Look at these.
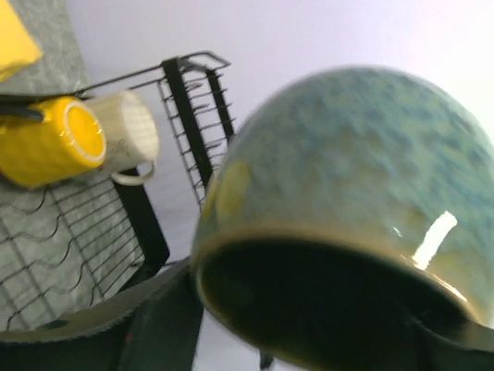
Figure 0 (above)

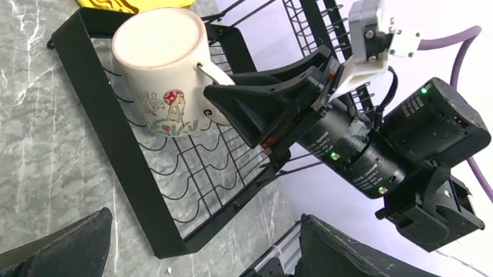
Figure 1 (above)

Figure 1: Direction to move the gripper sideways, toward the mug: left.
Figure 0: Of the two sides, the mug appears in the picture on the right.
